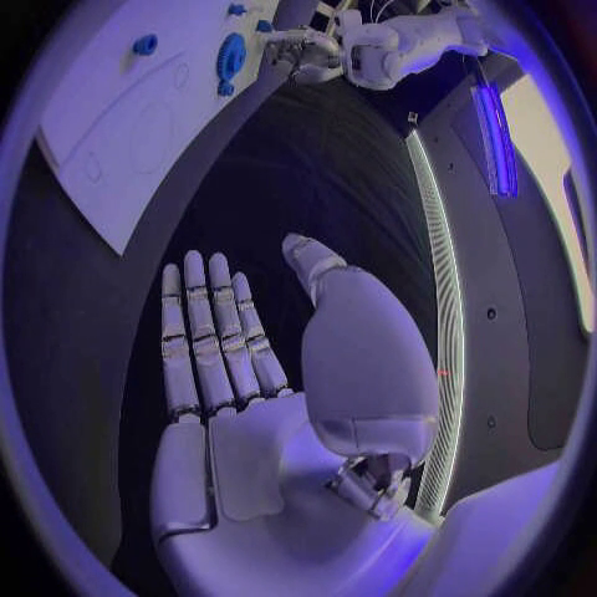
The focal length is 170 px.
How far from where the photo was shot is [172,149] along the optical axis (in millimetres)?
144

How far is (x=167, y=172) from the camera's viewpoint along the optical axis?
0.16 m
